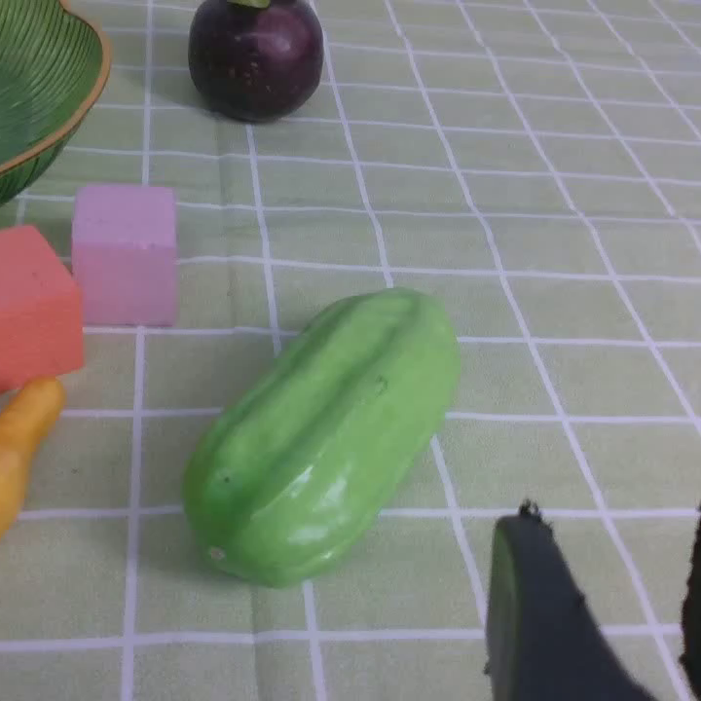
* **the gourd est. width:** 0.048 m.
